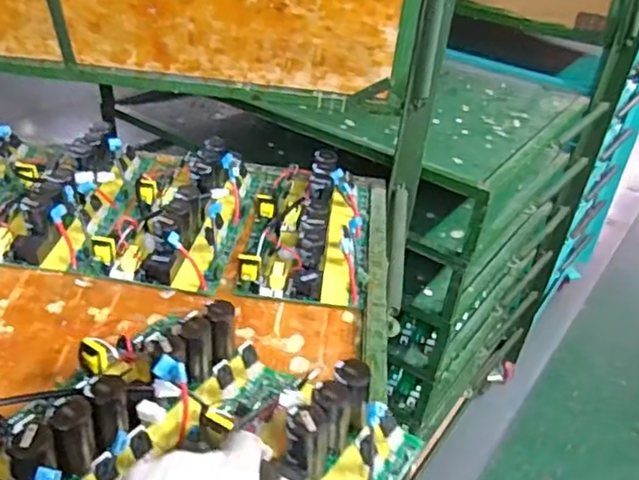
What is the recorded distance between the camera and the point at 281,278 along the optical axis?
2.095ft

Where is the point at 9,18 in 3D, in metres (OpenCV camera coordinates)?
(-0.373, -0.267, 0.730)

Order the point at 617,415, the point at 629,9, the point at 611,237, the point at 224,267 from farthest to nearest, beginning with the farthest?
the point at 611,237 > the point at 617,415 > the point at 629,9 > the point at 224,267

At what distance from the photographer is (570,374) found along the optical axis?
181.2 centimetres

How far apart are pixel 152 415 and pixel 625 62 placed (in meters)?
1.132

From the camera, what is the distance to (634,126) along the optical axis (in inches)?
70.62

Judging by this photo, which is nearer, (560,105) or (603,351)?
(560,105)

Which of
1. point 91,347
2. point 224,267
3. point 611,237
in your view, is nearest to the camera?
point 91,347

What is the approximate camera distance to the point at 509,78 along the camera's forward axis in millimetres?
1310

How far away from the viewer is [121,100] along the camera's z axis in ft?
4.264

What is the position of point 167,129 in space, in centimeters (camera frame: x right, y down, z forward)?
(-34.2, -24.9, 136.6)

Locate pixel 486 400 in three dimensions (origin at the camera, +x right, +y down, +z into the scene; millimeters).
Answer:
(458, 442, 1665)

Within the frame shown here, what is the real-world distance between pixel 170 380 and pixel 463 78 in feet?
3.459

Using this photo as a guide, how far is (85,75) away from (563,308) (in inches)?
68.79

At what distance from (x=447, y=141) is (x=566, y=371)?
111.9cm

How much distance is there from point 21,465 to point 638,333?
216.9 centimetres

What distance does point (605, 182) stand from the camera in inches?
73.41

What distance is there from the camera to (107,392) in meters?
0.444

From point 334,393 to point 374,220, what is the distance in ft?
1.151

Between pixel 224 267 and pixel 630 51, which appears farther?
pixel 630 51

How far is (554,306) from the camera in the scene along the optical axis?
81.18 inches

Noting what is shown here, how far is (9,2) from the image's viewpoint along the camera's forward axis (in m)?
0.716

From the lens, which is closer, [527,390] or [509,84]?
[509,84]
